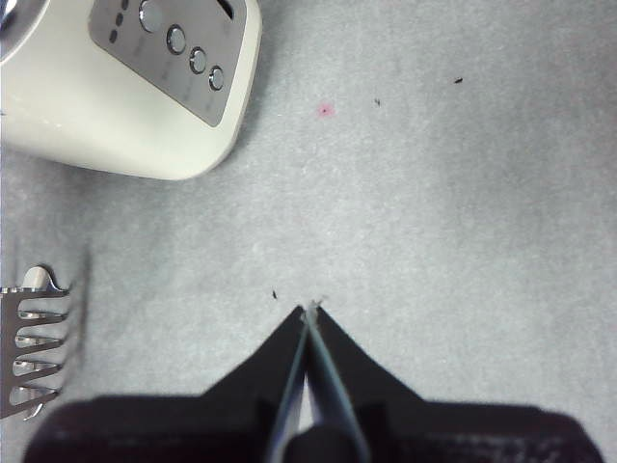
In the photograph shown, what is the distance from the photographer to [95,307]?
1.076 ft

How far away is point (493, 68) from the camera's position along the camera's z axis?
273 mm

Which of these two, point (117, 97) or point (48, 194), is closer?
point (117, 97)

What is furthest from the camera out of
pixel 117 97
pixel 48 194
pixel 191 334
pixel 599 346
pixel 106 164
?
pixel 48 194

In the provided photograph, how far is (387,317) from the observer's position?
27.1 centimetres

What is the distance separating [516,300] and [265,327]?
0.514ft

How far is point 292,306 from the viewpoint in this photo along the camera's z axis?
0.288 metres

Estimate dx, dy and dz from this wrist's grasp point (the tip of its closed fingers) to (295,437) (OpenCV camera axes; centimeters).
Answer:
(-0.4, 1.3, -5.3)

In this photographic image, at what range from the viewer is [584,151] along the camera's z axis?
0.832 ft

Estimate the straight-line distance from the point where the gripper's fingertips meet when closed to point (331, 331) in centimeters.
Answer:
2.4

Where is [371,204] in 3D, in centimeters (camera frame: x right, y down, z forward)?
(3.6, -1.7, 28.2)

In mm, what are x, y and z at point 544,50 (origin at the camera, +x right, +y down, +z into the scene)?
(139, -110, 266)

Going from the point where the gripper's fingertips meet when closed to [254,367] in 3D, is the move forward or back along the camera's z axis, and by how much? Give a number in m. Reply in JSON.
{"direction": "back", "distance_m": 0.043}

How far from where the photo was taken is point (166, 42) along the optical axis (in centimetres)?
20.8

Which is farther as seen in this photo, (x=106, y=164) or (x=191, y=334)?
(x=191, y=334)

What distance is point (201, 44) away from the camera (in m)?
0.233

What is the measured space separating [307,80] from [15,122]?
0.584 feet

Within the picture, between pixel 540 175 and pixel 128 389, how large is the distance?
0.309 meters

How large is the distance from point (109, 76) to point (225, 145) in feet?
0.335

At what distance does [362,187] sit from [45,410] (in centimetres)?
28.9

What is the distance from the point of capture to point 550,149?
258 millimetres

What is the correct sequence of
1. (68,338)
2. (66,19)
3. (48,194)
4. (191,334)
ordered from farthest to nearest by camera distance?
1. (48,194)
2. (68,338)
3. (191,334)
4. (66,19)

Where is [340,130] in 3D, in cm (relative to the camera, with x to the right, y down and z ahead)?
(1.7, -6.7, 29.4)

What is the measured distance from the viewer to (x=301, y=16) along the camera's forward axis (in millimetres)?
313

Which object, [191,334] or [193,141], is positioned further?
[191,334]

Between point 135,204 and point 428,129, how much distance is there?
0.220 metres

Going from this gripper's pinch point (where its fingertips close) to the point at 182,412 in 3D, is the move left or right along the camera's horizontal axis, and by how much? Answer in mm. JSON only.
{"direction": "left", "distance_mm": 17}
